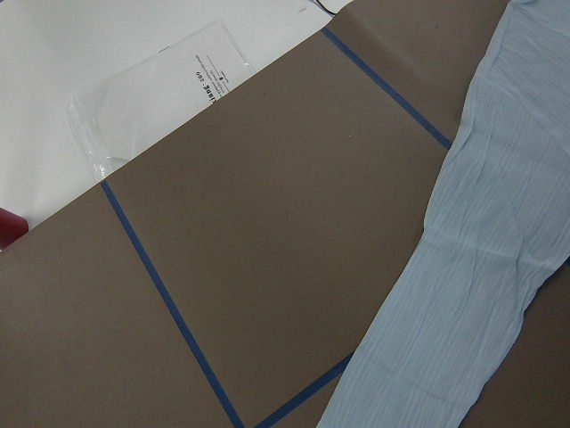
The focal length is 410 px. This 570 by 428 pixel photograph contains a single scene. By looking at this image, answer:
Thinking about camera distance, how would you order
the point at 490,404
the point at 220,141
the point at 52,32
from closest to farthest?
1. the point at 490,404
2. the point at 220,141
3. the point at 52,32

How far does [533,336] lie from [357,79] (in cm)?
38.8

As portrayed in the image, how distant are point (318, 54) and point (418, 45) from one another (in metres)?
0.142

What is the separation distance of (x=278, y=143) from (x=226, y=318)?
244mm

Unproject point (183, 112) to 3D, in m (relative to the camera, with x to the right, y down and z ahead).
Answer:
(-0.185, -0.187, 0.749)

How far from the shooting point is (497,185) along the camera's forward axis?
496 mm

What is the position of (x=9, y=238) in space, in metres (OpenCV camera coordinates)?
(-0.458, 0.037, 0.685)

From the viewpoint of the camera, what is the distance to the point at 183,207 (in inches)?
22.21

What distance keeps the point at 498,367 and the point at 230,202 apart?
366 millimetres

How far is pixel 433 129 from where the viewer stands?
1.766 feet

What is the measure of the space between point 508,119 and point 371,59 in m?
0.202

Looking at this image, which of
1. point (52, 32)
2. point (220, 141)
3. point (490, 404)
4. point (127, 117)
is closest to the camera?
point (490, 404)

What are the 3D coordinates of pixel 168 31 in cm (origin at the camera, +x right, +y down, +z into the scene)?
(-23.4, -37.0, 82.9)

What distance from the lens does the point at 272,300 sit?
0.498 meters

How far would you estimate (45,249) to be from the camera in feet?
1.900

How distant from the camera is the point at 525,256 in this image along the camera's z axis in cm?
46.2

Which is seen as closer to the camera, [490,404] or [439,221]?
[490,404]

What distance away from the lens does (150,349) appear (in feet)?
1.653

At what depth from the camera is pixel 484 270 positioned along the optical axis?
18.29 inches

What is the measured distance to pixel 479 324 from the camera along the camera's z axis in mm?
447

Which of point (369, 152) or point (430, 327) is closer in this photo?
point (430, 327)

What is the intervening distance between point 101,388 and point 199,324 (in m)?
0.140

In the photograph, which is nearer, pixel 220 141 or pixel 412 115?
pixel 412 115
